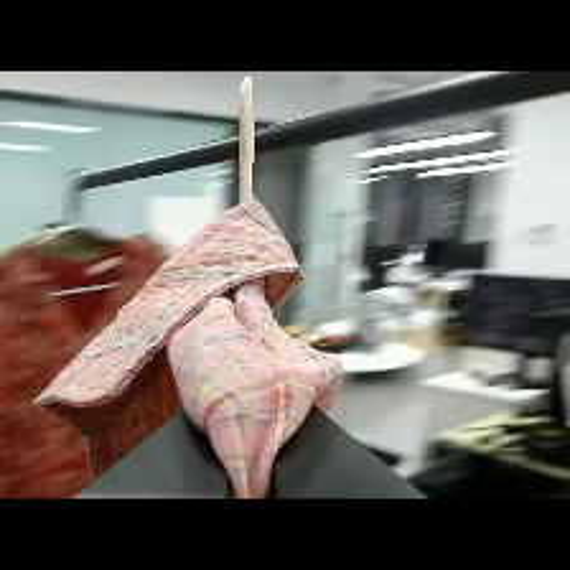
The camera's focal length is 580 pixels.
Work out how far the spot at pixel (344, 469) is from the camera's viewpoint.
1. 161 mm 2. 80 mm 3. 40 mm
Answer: 1
